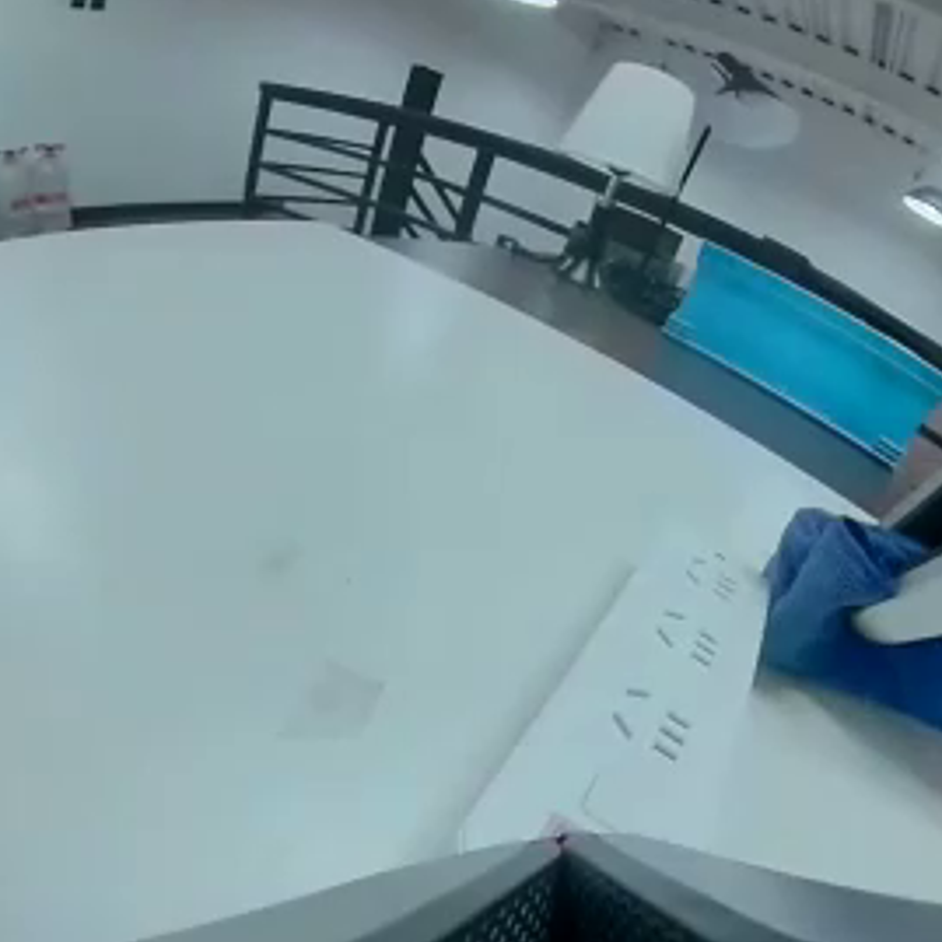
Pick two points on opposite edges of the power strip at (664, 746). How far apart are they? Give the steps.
Real span ≈ 5.7 cm
Endpoints: (560, 676), (723, 786)
Span in the image = √((723 − 560)² + (786 − 676)²) = 197 px
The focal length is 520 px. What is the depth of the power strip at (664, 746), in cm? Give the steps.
Depth = focal length × real span ÷ span in the image = 520 × 5.7 ÷ 197 = 15.0 cm
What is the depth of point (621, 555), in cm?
25.1
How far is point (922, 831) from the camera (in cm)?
17.3
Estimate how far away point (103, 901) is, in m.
0.082
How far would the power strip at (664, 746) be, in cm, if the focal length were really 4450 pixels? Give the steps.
Depth = focal length × real span ÷ span in the image = 4450 × 5.7 ÷ 197 = 128.8 cm
